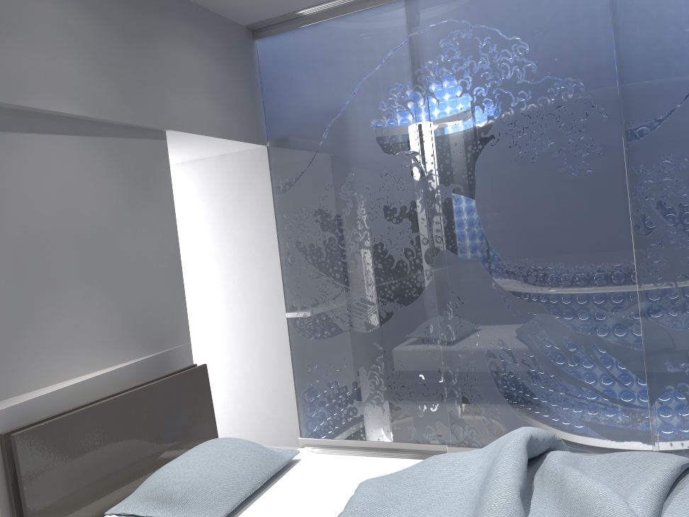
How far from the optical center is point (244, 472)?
7.78ft

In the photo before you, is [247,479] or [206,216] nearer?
[247,479]

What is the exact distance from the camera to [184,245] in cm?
446

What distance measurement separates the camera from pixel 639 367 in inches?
126

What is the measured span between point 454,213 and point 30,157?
2149 millimetres

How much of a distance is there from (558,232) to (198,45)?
87.6 inches

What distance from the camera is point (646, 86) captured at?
3.06 m

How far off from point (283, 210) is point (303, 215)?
0.16 m

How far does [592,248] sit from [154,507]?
240 centimetres

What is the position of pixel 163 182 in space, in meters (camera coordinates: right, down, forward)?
(-0.92, -0.39, 3.19)

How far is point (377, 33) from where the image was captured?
12.1 feet

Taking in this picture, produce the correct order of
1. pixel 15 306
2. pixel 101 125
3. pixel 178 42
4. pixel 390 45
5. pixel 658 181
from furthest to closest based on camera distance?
1. pixel 390 45
2. pixel 178 42
3. pixel 658 181
4. pixel 101 125
5. pixel 15 306

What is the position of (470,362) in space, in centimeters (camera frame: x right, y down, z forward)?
(72, 59, 358)

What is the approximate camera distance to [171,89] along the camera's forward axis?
3.26 meters

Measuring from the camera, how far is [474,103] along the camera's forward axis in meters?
3.45

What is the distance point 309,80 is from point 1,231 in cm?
212

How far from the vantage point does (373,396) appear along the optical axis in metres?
3.89

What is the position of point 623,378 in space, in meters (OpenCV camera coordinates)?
(1.44, 0.62, 3.24)

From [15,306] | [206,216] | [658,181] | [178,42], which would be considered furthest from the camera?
[206,216]

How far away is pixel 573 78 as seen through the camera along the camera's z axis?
3.23 meters

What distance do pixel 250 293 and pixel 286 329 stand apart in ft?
1.17

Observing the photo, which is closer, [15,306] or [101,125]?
[15,306]

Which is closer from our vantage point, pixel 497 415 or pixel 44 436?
pixel 44 436
